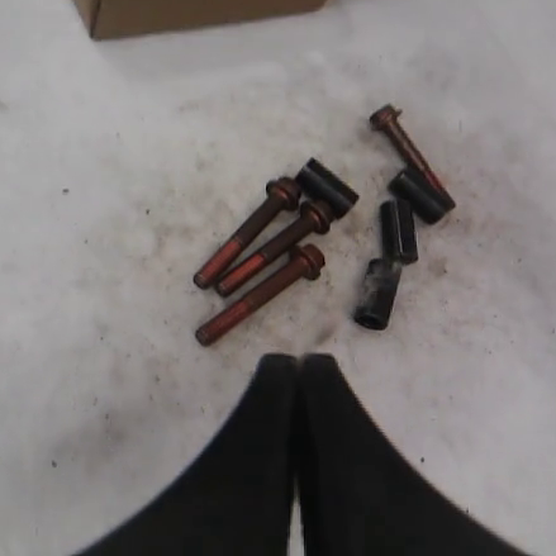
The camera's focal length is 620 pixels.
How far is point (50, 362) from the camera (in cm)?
25.9
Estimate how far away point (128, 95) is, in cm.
32.5
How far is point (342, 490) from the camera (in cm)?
7.3
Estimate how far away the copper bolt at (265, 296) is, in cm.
30.4
